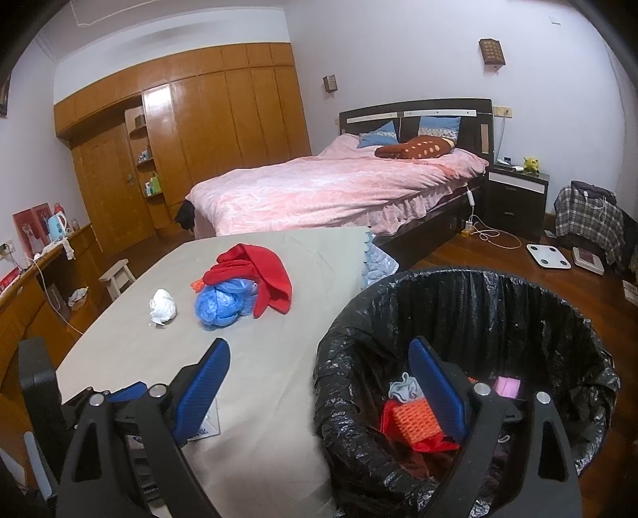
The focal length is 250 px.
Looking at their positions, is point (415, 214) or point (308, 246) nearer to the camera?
point (308, 246)

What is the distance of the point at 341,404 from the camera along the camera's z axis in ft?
0.547

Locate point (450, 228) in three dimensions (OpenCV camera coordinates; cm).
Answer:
(85.6, -28.5, 142.1)

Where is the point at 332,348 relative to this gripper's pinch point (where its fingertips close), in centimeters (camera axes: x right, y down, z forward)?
(1.1, 3.4, 9.0)

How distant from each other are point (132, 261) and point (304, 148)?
9.983 feet

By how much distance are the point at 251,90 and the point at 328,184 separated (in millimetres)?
3035

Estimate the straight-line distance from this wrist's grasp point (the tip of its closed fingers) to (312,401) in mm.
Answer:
118

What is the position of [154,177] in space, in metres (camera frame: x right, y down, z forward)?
(-2.233, -1.278, 2.569)

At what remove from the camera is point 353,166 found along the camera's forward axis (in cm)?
138.8

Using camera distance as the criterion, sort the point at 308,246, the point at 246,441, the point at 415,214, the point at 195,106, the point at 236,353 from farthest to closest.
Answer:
the point at 195,106, the point at 415,214, the point at 308,246, the point at 236,353, the point at 246,441

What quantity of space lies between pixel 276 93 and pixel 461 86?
2676mm

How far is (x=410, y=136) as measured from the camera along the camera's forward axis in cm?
200.2

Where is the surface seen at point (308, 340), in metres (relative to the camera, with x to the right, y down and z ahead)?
(-0.014, 0.082, 0.282)

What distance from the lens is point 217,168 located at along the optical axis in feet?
9.676

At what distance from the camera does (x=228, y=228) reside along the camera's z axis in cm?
76.7

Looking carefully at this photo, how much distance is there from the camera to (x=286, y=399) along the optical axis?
21.6 centimetres

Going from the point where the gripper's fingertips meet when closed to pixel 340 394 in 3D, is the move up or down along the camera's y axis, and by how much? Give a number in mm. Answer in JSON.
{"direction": "down", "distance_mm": 60}

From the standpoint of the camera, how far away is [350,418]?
0.508 ft

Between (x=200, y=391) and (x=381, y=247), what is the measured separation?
40.33 inches

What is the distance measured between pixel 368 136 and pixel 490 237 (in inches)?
62.38

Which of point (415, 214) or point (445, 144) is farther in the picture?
point (445, 144)

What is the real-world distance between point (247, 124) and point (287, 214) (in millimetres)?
2978

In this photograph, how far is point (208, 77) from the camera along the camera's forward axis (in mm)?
2282

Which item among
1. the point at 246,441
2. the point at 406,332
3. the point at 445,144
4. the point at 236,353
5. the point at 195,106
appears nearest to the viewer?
the point at 246,441

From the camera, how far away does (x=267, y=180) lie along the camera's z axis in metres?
1.288

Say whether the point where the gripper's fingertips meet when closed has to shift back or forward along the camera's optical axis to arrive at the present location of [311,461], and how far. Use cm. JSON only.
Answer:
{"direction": "forward", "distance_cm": 2.8}

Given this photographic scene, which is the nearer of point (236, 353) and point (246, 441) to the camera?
point (246, 441)
